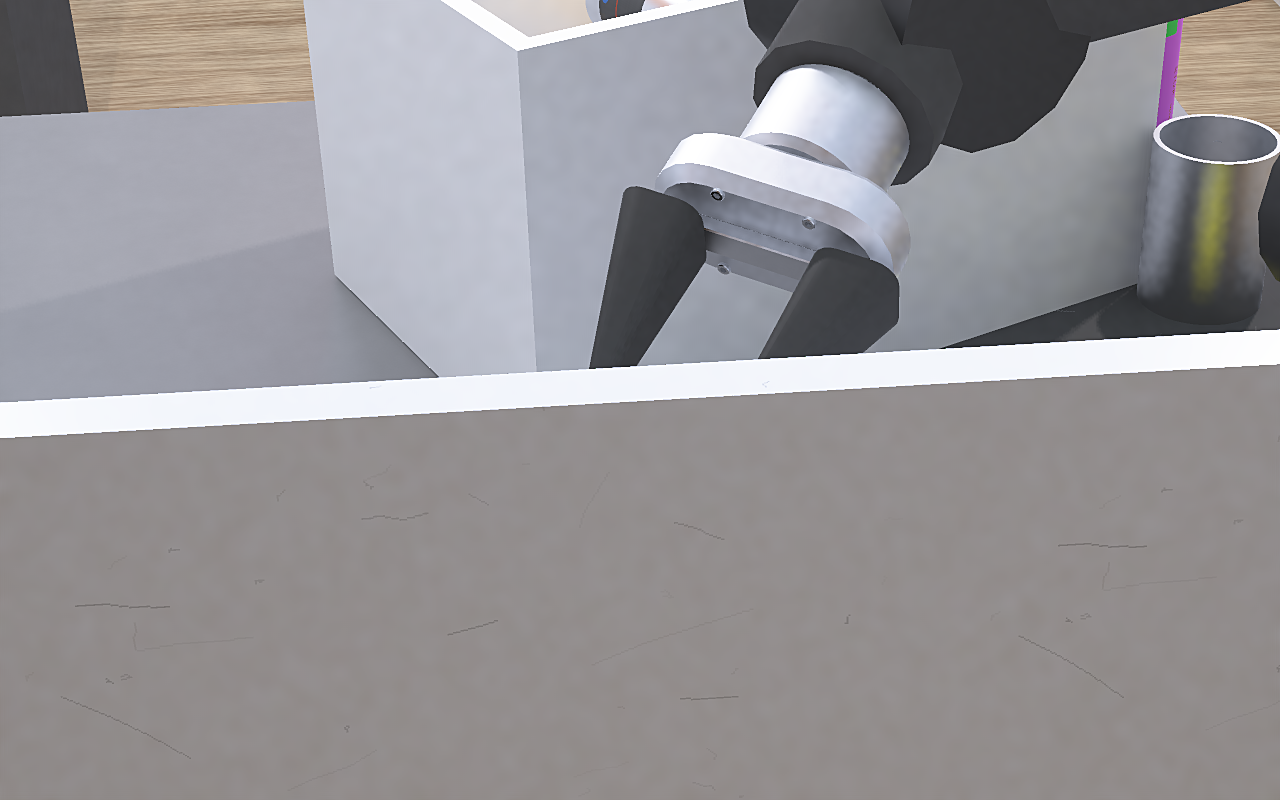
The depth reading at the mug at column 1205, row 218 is 42.9 inches.
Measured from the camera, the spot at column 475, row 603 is 24.3 inches away.
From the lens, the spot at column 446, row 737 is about 25.3 inches away.
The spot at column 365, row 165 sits 43.4 inches from the camera.
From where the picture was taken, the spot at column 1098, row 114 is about 42.9 inches away.
